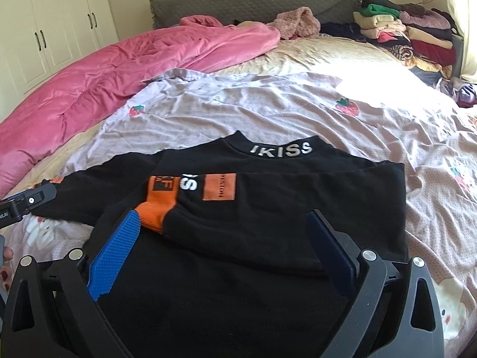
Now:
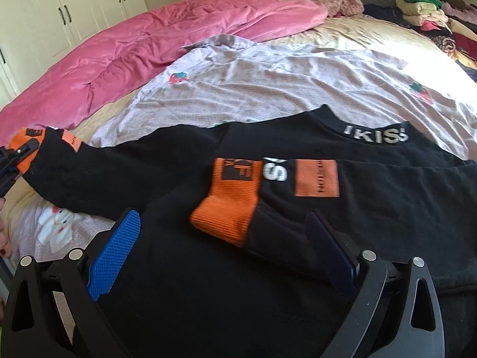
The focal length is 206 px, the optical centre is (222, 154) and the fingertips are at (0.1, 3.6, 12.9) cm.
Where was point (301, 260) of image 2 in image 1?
[197, 240]
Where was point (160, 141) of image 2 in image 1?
[115, 165]
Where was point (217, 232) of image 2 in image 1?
[147, 224]
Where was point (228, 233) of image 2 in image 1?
[153, 224]
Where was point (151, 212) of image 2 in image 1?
[106, 214]
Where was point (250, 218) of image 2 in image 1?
[165, 215]
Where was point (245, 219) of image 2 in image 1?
[163, 215]
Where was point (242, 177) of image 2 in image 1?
[166, 189]
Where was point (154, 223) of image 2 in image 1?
[108, 221]
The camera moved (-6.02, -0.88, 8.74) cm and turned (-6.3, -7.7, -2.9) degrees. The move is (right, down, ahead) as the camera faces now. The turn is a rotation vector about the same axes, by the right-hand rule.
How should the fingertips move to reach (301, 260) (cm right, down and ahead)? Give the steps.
Match in image 1: (197, 240)
Lens distortion: too large to triangulate
Depth by eye ≈ 12.6 cm
Right of the camera ≈ 5.7 cm
Down from the camera ≈ 7.6 cm
From the fingertips = (right, down, depth) - fingertips = (5.7, 7.6, 12.6) - (0.1, 3.6, 12.9) = (5.6, 4.0, -0.3) cm
If I closed now, would that point be between the fingertips? no
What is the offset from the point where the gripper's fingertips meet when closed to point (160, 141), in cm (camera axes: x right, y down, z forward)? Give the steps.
Match in image 1: (115, 165)
Lens distortion: too large to triangulate
Depth by eye ≈ 26.4 cm
Right of the camera ≈ -8.2 cm
Down from the camera ≈ -1.7 cm
From the fingertips = (right, down, depth) - fingertips = (-8.2, -1.7, 26.4) - (0.1, 3.6, 12.9) = (-8.3, -5.3, 13.5) cm
If I closed now, would that point be between the fingertips? no
